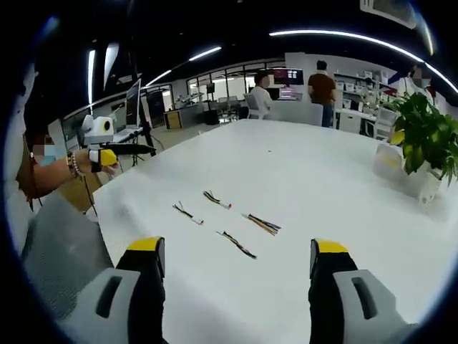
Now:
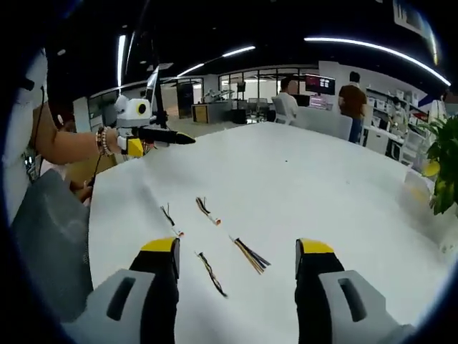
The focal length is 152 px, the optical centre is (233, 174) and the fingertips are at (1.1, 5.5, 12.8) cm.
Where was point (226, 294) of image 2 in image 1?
[255, 255]
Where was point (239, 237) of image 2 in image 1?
[250, 213]
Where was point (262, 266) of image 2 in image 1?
[275, 230]
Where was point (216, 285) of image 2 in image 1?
[244, 251]
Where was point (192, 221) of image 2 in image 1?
[207, 210]
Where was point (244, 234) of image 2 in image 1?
[253, 211]
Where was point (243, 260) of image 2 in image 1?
[259, 229]
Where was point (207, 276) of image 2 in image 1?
[235, 247]
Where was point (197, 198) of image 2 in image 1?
[204, 192]
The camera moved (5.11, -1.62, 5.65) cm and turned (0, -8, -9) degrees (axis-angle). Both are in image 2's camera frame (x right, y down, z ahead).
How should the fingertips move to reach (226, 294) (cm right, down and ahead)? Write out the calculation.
Same point in image 1: (255, 255)
Lens distortion: too large to triangulate
Estimated depth ≈ 14.6 cm
Right of the camera ≈ -0.9 cm
Down from the camera ≈ 14.9 cm
Offset = (right, down, depth) − fingertips = (-0.9, 14.9, 14.6) − (1.1, 5.5, 12.8) = (-2.0, 9.4, 1.8) cm
Would closing now pinch that exact spot? no
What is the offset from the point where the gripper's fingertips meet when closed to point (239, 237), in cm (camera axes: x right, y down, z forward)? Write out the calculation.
Same point in image 1: (250, 213)
Lens distortion: small
Corrected for the turn = (250, 213) rotated by (0, 8, 9) degrees = (265, 218)
Shift in x = 265 − 239 = 26 px
Pixels from centre = 265 − 233 = 32 px
Depth = (focal length × move right − pixels from centre × move ahead) / shift = (152 × 5.11 − 32 × 5.65) / 26 = (776.72 − 180.8) / 26 = 595.92 / 26 = 22.9 cm
Right of the camera ≈ 0.8 cm
Down from the camera ≈ 10.1 cm
Offset = (right, down, depth) − fingertips = (0.8, 10.1, 22.9) − (1.1, 5.5, 12.8) = (-0.3, 4.6, 10.1) cm
Would closing now pinch that exact spot? no
